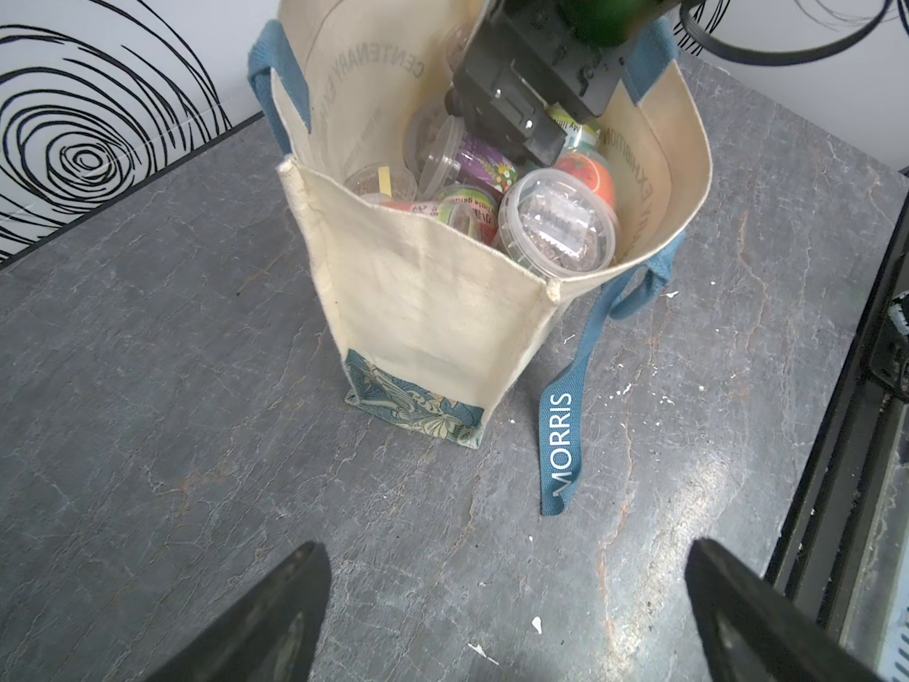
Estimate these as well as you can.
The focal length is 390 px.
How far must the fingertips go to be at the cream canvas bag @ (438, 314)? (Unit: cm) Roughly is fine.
13 cm
